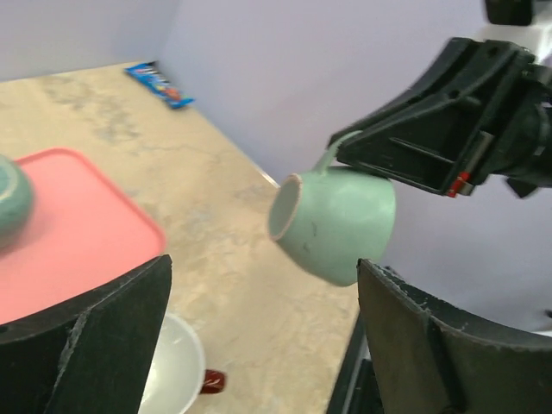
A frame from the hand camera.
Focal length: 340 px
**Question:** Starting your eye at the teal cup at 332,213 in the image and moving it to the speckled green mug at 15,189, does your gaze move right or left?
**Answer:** left

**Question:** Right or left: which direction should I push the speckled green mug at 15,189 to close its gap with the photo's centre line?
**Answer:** right

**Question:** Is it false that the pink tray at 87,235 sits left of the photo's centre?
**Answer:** no

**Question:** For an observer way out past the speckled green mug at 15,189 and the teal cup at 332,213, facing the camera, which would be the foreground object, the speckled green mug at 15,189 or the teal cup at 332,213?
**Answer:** the speckled green mug

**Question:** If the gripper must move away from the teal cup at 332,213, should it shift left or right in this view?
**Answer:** left

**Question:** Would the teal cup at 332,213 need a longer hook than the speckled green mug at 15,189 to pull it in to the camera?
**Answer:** no

